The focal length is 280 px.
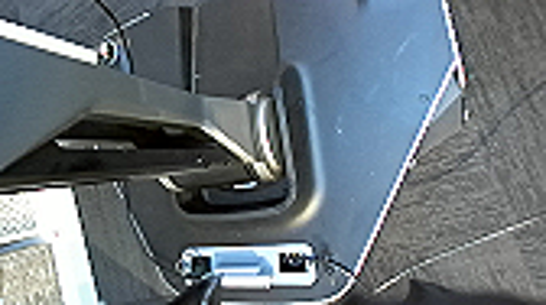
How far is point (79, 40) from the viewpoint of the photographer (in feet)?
3.311

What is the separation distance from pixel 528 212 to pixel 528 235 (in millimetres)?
41

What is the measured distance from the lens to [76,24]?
3.312ft

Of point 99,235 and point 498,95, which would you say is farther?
point 99,235

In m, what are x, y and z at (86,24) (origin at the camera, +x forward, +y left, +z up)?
(0.993, 0.631, 0.461)

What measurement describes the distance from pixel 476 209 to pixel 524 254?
0.357 ft

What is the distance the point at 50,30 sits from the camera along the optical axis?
106.5cm

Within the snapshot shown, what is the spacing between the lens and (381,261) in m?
0.602

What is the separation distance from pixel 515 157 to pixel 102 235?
3.408 ft

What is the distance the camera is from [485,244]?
52.8cm

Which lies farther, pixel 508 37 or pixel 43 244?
pixel 43 244

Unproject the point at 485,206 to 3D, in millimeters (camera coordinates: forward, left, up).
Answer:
(526, -412, -96)

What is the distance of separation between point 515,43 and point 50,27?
4.630ft

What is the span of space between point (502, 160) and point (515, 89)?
0.132 m

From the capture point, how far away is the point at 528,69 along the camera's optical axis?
1.665 ft

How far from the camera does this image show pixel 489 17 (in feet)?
1.733

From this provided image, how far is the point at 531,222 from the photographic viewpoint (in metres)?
0.505

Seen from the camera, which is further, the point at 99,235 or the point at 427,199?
the point at 99,235

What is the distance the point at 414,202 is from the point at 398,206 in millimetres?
31

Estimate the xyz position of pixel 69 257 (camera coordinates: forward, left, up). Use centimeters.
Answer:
(84.9, 58.8, -31.1)

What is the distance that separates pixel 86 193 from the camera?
873mm
